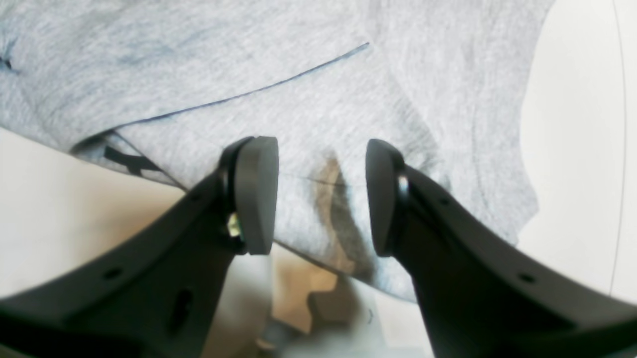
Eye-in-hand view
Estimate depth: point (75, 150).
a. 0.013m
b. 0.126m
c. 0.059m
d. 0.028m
b. 0.126m

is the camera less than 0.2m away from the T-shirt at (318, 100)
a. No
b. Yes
b. Yes

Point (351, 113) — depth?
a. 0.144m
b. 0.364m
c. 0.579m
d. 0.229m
a. 0.144m

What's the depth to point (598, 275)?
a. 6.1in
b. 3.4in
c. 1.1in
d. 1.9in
a. 6.1in

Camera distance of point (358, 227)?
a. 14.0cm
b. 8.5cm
a. 14.0cm

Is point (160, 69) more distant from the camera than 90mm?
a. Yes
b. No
a. Yes

